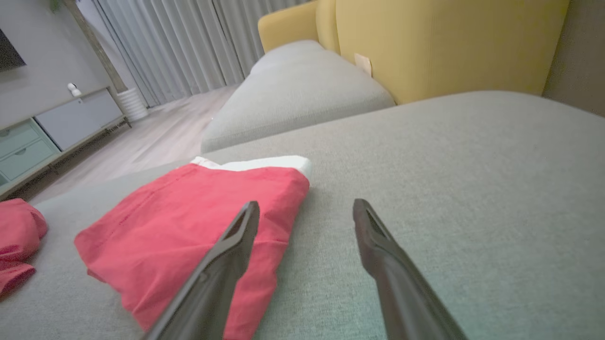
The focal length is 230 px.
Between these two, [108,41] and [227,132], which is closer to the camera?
[227,132]

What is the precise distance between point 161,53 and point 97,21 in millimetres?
802

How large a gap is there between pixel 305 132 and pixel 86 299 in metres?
0.33

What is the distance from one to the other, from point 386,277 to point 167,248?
149mm

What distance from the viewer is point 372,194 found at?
219mm

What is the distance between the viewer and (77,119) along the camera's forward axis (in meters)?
2.04

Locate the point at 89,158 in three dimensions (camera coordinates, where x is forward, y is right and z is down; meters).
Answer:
(2.081, -1.961, -0.284)

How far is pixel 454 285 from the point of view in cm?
14.5

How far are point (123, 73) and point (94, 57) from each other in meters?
0.46

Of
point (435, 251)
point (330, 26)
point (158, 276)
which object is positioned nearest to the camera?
point (158, 276)

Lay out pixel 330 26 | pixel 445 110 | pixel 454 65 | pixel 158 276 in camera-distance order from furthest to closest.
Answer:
1. pixel 330 26
2. pixel 454 65
3. pixel 445 110
4. pixel 158 276

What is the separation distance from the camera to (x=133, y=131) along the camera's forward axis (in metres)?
2.49

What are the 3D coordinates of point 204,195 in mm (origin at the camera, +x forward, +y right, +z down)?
(209, -88, 6)

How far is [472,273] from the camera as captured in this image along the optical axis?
0.15 meters

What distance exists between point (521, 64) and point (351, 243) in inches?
23.46

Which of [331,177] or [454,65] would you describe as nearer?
[331,177]

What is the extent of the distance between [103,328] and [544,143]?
43.8cm

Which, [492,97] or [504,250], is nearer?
[504,250]

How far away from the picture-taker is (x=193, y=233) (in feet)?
0.56

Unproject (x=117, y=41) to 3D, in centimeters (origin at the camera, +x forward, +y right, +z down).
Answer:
(309.0, -255.3, -204.0)

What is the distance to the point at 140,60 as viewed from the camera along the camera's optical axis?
3.25m

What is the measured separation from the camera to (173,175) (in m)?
0.24

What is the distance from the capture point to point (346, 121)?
15.18 inches
